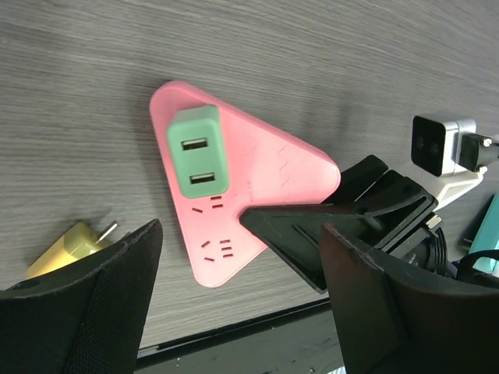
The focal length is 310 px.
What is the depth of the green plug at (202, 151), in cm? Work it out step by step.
Physical size ≈ 2.5 cm
Opposite edges: (171, 156), (224, 148)
Size in pixels = √((224 − 171)² + (156 − 148)²) = 54 px
Distance = focal length × physical size / size in pixels = 310 × 2.5 / 54 = 14.4 cm
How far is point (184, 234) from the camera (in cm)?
21.1
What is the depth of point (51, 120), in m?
0.18
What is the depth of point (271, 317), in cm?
33.7
